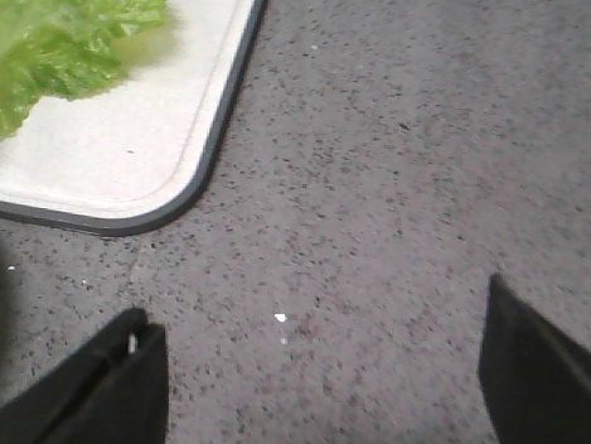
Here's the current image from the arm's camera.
Operator: If a hook dragged the white cutting board seen at (112, 162) horizontally until it lined up with the picture's centre, would it move left or right?
Robot: Right
Operator: Which image half, right or left, should the arm drop a lid in so it is on the other side from the part of the white cutting board seen at (112, 162)?
Robot: Right
